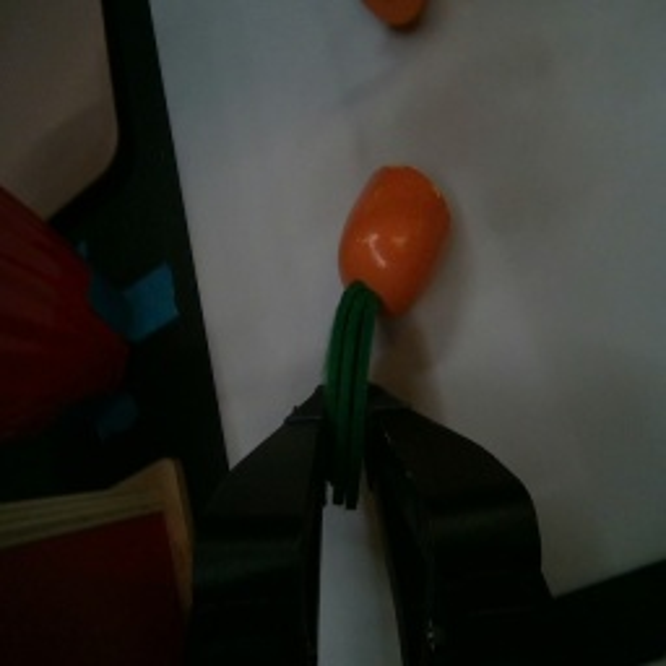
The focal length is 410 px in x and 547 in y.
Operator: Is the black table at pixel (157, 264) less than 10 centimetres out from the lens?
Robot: no
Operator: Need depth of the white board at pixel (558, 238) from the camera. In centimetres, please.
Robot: Roughly 16.5 centimetres.
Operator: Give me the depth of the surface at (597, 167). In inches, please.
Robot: It's roughly 6.5 inches from the lens.
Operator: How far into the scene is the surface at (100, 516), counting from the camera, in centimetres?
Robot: Somewhere near 14.7 centimetres.
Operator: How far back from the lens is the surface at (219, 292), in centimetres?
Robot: Looks like 19.8 centimetres.
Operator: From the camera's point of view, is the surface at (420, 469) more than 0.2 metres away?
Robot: no
